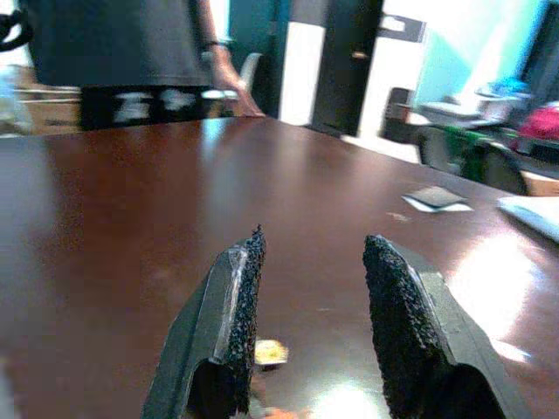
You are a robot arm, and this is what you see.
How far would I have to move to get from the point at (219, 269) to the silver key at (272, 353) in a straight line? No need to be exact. 17cm
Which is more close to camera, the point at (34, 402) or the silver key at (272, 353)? the point at (34, 402)
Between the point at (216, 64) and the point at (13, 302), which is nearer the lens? the point at (13, 302)
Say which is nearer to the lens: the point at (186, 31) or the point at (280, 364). the point at (280, 364)
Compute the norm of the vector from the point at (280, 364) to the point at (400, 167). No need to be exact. 59cm
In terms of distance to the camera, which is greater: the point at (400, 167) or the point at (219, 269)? the point at (400, 167)
